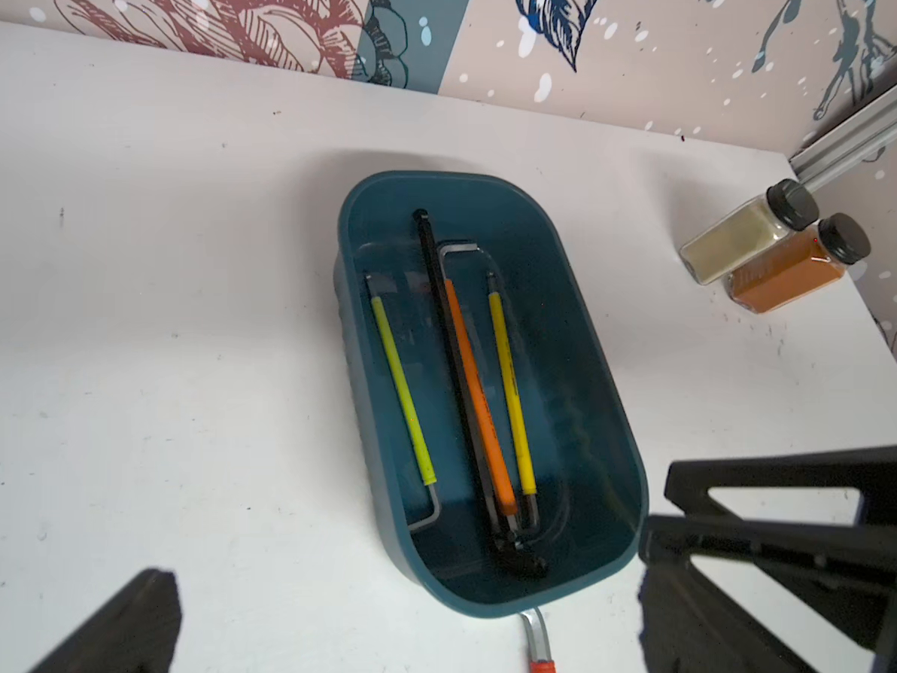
sideways alignment to the lime key located at (401, 391):
Left by 0.7 centimeters
approach-axis distance from the fingertips to the long black key located at (451, 343):
23.1 centimeters
TCP approach offset of the lime key located at (401, 391):
21.4 centimeters
the yellow key located at (510, 391) distance from viewpoint:
36.4 centimeters
lateral correction for the long black key located at (451, 343):
Right
